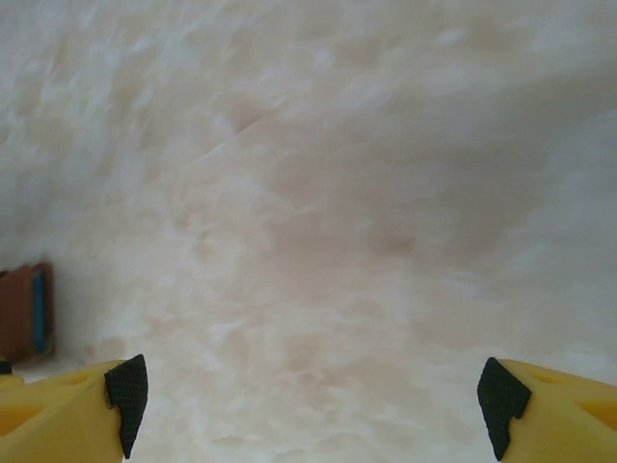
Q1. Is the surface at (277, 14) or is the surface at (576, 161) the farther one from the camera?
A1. surface at (277, 14)

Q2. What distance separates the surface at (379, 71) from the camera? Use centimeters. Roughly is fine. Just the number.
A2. 24

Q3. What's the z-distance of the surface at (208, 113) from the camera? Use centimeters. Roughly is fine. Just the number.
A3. 28

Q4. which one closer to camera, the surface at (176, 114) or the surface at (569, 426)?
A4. surface at (569, 426)

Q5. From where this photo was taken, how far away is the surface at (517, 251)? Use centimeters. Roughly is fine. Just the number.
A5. 19

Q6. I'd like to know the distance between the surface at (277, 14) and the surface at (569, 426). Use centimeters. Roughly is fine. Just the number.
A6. 30

